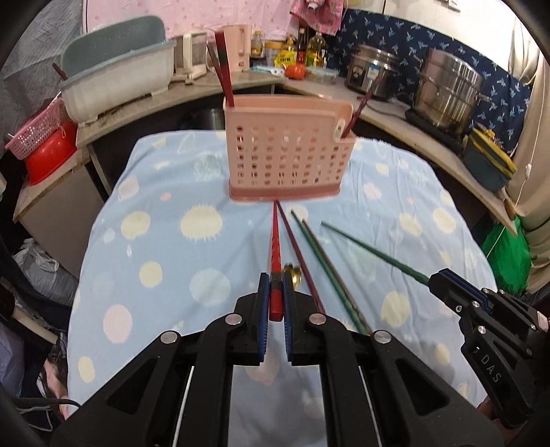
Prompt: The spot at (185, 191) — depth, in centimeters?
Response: 32.4 cm.

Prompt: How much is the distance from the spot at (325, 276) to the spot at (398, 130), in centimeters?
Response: Roughly 60.0 cm.

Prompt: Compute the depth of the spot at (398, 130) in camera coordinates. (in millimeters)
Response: About 568 mm.

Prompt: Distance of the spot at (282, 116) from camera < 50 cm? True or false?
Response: true

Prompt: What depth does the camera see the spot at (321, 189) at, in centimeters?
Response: 33.4 cm, roughly.

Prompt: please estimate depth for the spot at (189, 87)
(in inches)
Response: The depth is 22.6 in.

